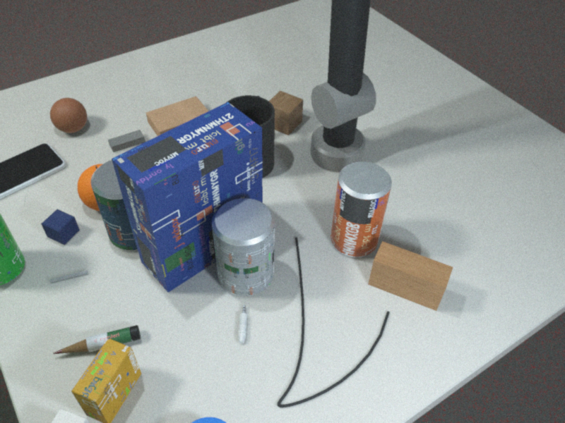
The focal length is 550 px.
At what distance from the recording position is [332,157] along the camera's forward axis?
2.728ft

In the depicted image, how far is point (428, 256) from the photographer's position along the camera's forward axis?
29.29 inches

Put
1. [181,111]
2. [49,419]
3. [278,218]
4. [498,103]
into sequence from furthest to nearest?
1. [498,103]
2. [181,111]
3. [278,218]
4. [49,419]

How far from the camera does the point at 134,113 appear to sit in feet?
3.096

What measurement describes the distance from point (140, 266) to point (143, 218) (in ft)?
0.436

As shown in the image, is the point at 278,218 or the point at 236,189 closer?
the point at 236,189

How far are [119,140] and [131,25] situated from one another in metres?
1.672

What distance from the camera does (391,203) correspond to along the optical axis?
0.810 metres

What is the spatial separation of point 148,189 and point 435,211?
1.426 ft

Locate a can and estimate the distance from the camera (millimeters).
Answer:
[244,246], 617 millimeters

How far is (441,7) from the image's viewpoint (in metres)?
2.504

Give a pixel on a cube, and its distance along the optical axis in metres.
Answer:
(287, 112), 0.879 metres

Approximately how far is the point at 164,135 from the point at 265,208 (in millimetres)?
144

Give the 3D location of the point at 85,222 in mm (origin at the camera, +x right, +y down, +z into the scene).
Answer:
(-280, 16, 774)

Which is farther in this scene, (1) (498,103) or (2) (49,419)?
(1) (498,103)

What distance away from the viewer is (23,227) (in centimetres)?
76.6

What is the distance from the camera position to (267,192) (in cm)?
82.0

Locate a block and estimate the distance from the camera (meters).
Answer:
[409, 276], 0.662 meters

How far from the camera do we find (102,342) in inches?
24.86

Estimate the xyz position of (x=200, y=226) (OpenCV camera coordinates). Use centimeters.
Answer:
(-9.9, 1.8, 66.2)
